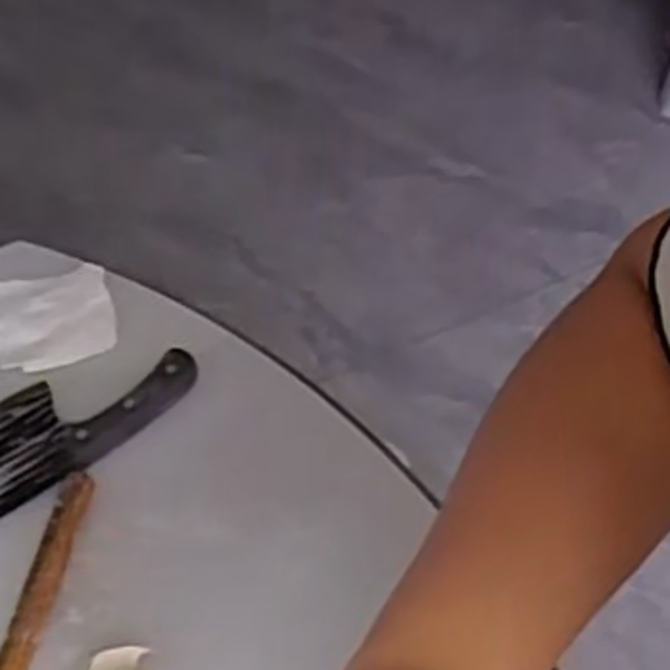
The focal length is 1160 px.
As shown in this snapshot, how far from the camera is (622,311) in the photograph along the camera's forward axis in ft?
1.439

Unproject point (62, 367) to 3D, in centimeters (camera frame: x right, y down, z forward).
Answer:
(-20.7, 2.5, 87.7)

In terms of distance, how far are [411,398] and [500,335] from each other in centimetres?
20.0

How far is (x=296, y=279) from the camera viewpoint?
1.969 m

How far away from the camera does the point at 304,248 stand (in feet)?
6.626

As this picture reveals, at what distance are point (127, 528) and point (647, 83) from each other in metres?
1.934

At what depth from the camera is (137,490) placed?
808 millimetres

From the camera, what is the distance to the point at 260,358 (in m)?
0.903

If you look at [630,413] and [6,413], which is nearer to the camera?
[630,413]

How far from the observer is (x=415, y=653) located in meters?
0.356

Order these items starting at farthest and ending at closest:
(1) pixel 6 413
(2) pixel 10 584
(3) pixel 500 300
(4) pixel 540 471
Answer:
(3) pixel 500 300 → (1) pixel 6 413 → (2) pixel 10 584 → (4) pixel 540 471

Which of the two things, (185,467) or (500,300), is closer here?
(185,467)

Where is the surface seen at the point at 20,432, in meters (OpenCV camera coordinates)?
(-0.229, 0.072, 0.839)

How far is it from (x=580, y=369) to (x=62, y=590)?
44.9 cm

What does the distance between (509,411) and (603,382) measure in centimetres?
3.6

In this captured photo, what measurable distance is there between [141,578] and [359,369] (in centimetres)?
113.0

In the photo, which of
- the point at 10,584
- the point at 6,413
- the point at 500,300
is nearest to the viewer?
the point at 10,584

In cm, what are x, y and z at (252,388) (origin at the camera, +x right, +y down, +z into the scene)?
(-6.2, 4.1, 87.5)

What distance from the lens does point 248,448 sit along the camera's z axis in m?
0.844

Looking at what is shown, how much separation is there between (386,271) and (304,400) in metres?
1.152

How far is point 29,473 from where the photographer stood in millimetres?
815

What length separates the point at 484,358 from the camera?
190.0 cm

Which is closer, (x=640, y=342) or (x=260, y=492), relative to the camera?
(x=640, y=342)
